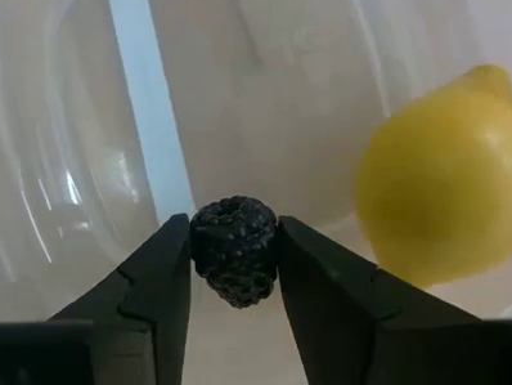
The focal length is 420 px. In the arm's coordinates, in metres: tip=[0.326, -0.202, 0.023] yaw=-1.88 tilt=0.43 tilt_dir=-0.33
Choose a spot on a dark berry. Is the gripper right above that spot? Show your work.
Dark berry: pixel (233, 249)
Going straight down, the gripper lands at: (243, 233)
Offset right in the picture ~ -0.004 m
Offset up in the picture ~ -0.002 m
Picture right, in the arm's axes = (cos(yaw), sin(yaw)) = (cos(-1.88), sin(-1.88)) = (-0.304, -0.953)
Picture up, in the arm's axes = (-sin(yaw), cos(yaw)) = (0.953, -0.304)
Move = offset right * picture right + offset up * picture up = -0.004 * (-0.304, -0.953) + (-0.002) * (0.953, -0.304) = (-0.001, 0.004) m
Target = tip + move = (0.326, -0.202) + (-0.001, 0.004) = (0.325, -0.198) m
Distance to move = sqrt((-0.001)**2 + 0.004**2) = 0.004 m
Lined up (within 0.02 m)? 0.004 < 0.02, so yes
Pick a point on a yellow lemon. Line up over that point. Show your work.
Yellow lemon: pixel (450, 187)
Going straight down, the gripper lands at: (243, 233)
Offset right in the picture ~ 0.047 m
Offset up in the picture ~ 0.012 m
Picture right, in the arm's axes = (cos(yaw), sin(yaw)) = (cos(-1.88), sin(-1.88)) = (-0.304, -0.953)
Picture up, in the arm's axes = (-sin(yaw), cos(yaw)) = (0.953, -0.304)
Move = offset right * picture right + offset up * picture up = 0.047 * (-0.304, -0.953) + 0.012 * (0.953, -0.304) = (-0.003, -0.048) m
Target = tip + move = (0.326, -0.202) + (-0.003, -0.048) = (0.323, -0.250) m
Distance to move = sqrt((-0.003)**2 + (-0.048)**2) = 0.048 m
Lined up before the move (within 0.02 m)? 0.048 >= 0.02, so no
